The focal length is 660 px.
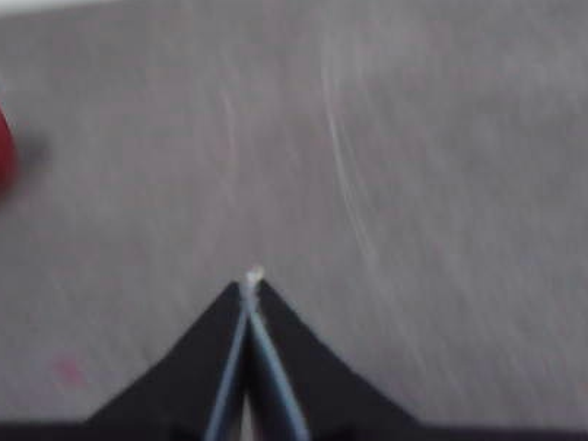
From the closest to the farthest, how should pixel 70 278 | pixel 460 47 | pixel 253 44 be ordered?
pixel 70 278, pixel 460 47, pixel 253 44

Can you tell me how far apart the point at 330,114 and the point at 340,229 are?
5.10 inches

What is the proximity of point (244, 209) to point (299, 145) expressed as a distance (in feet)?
0.248

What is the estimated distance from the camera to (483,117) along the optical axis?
1.482 ft

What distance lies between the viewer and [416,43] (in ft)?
1.819

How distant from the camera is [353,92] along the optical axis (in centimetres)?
49.4

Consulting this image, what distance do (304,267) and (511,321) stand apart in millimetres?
102

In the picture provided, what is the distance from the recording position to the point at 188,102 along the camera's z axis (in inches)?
19.65

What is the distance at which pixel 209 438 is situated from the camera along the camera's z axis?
0.083m

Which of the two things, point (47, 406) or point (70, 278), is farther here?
point (70, 278)

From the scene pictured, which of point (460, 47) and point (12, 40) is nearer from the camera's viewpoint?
point (460, 47)

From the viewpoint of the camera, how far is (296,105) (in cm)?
48.3

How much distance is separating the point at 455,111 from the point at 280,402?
39.9cm

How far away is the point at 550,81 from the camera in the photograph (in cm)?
48.6

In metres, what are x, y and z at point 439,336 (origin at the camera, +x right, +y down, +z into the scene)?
(0.065, 0.052, 0.307)

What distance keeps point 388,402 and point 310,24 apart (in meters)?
0.556

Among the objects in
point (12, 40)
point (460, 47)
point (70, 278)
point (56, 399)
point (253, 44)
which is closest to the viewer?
point (56, 399)

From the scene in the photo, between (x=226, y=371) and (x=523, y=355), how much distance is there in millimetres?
232

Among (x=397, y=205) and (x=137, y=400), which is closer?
(x=137, y=400)

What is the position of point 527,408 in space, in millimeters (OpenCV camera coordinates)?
(92, 74, 276)

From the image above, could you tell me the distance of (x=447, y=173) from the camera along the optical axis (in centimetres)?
40.5

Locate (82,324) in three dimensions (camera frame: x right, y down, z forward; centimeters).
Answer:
(-10.5, 5.2, 32.5)

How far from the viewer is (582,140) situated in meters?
0.422
